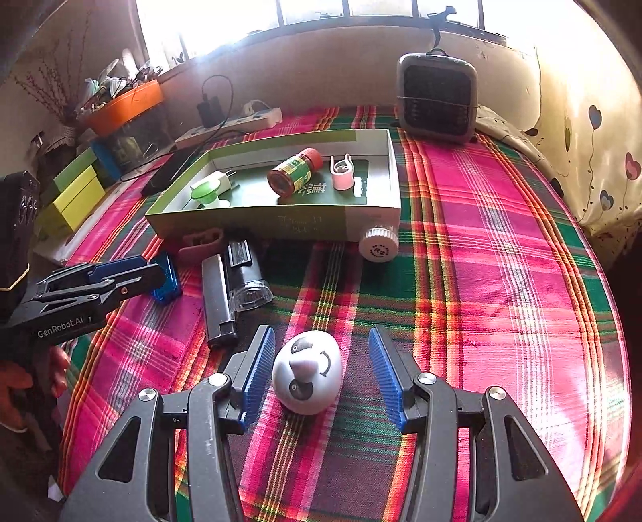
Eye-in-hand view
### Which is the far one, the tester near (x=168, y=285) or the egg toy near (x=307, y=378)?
The tester.

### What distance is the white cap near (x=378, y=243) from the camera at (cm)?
15.7 centimetres.

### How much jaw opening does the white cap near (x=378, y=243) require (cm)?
2.6 centimetres.

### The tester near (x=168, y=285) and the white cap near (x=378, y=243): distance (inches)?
6.5 inches.

